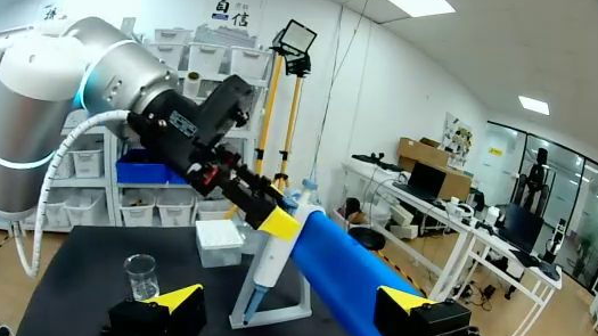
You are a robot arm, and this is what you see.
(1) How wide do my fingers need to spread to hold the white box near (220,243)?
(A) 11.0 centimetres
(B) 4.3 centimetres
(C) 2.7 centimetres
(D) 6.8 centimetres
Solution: (A)
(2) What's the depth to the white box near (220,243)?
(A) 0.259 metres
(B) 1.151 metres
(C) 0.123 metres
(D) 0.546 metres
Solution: (D)
